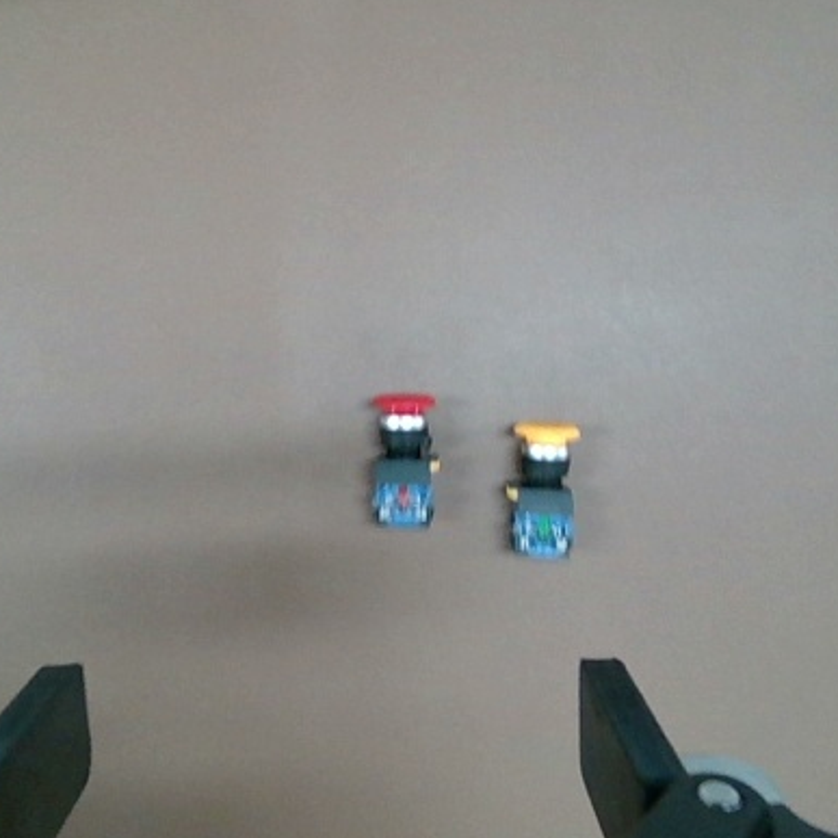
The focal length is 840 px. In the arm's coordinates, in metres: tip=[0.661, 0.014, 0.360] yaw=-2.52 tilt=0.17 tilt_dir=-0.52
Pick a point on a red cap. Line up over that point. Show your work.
Red cap: pixel (390, 401)
Going straight down, the gripper lands at: (404, 493)
Offset right in the image ≈ -0.007 m
Offset up in the image ≈ 0.053 m
Image right, in the arm's axes = (cos(yaw), sin(yaw)) = (cos(-2.52), sin(-2.52)) = (-0.813, -0.582)
Image up, in the arm's axes = (-sin(yaw), cos(yaw)) = (0.582, -0.813)
Move = offset right · image right + offset up · image up = -0.007 · (-0.813, -0.582) + 0.053 · (0.582, -0.813) = (0.037, -0.039) m
New position = tip + move = (0.661, 0.014) + (0.037, -0.039) = (0.698, -0.025) m
Distance to move = √(0.037² + (-0.039)²) = 0.054 m
Lined up to begin with (within 0.02 m)? 0.054 ≥ 0.02, so no
